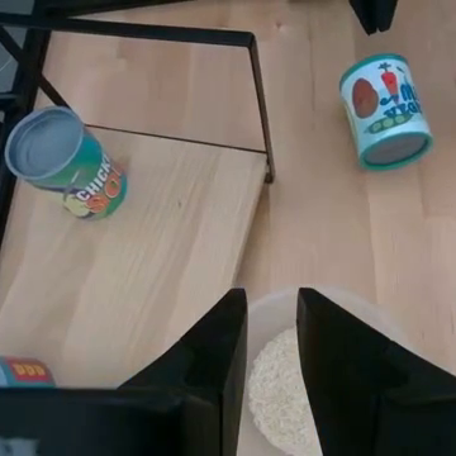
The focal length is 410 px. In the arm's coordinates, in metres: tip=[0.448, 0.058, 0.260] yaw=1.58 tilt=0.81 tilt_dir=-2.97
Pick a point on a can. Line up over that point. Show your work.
Can: at (57, 158)
Going straight down, the gripper lands at: (298, 389)
Offset right in the image: about -0.166 m
Offset up in the image: about 0.155 m
Image right, in the arm's axes = (cos(yaw), sin(yaw)) = (cos(1.58), sin(1.58)) = (-0.009, 1.000)
Image up, in the arm's axes = (-sin(yaw), cos(yaw)) = (-1.000, -0.009)
Move = offset right * image right + offset up * image up = -0.166 * (-0.009, 1.000) + 0.155 * (-1.000, -0.009) = (-0.154, -0.167) m
New position = tip + move = (0.448, 0.058) + (-0.154, -0.167) = (0.294, -0.109) m
Length of the move = sqrt((-0.154)^2 + (-0.167)^2) = 0.227 m
Lined up already (within 0.02 m)? 0.227 >= 0.02, so no
